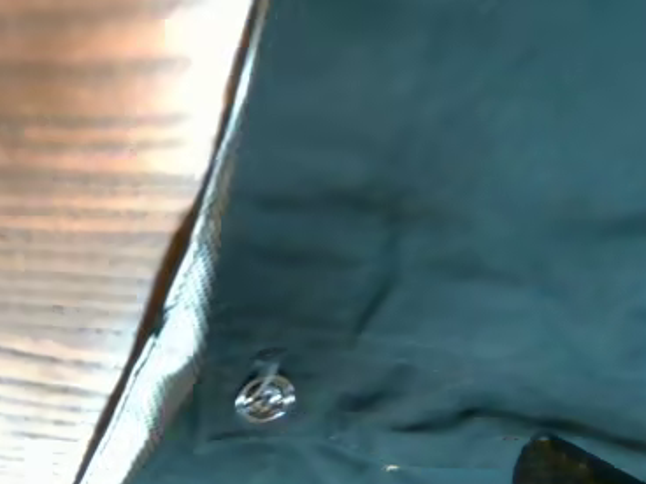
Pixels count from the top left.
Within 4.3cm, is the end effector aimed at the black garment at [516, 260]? No
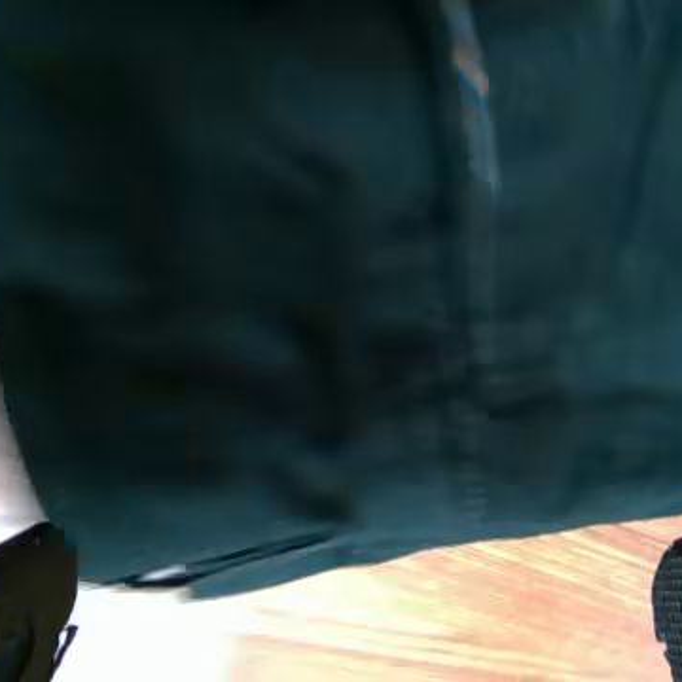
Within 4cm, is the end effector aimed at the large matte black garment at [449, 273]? Yes
